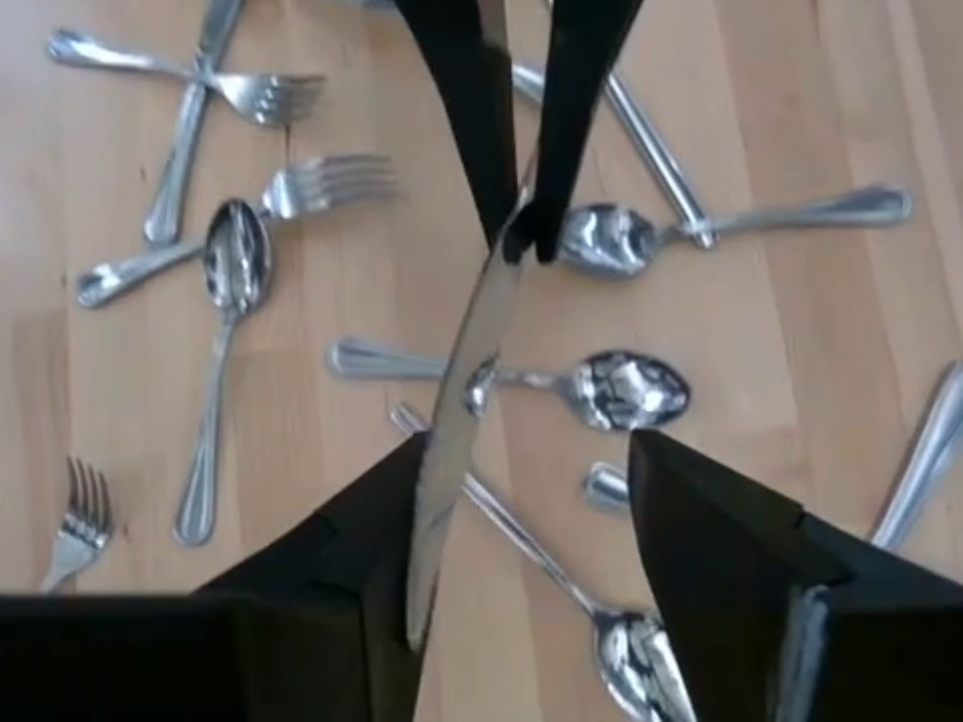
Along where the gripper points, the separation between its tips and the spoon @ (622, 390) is 18 cm.
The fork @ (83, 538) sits 33 cm from the gripper's fingertips.
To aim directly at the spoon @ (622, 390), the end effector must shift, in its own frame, down.
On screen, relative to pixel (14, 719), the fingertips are higher.
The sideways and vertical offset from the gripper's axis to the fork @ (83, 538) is 22 cm left and 15 cm down.
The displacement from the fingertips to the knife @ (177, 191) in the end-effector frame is 18 cm left, 1 cm up and 28 cm forward.
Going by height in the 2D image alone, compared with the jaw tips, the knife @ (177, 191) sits higher.
